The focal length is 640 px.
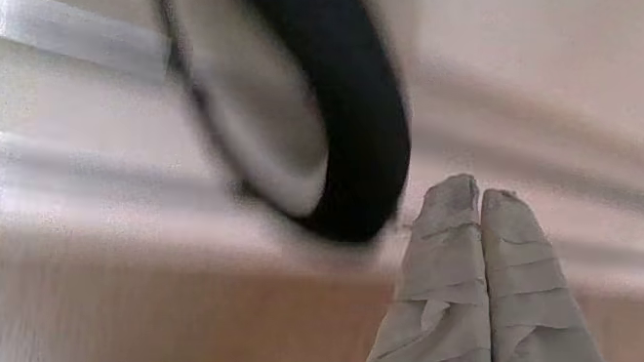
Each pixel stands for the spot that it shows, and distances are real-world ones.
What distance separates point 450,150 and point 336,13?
4.33 inches

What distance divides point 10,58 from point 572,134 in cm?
23.4

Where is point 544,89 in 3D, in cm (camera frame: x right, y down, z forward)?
(9.8, -4.0, 26.8)

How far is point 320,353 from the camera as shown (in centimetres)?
42.6

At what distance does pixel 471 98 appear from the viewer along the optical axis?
25.3cm

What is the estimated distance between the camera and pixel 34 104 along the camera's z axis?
19.0 centimetres

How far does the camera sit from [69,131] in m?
0.200

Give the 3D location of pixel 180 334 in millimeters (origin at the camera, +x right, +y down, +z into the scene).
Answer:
(-79, 87, 368)

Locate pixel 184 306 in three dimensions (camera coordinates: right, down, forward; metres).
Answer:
(-0.073, 0.069, 0.356)

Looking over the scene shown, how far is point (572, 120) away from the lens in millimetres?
290

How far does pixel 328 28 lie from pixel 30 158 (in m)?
0.097

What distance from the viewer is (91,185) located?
0.214 m

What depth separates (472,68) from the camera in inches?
9.56

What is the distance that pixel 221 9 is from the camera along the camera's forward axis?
19.4cm

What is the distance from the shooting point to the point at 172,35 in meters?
0.194

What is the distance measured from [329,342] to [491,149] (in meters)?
0.204
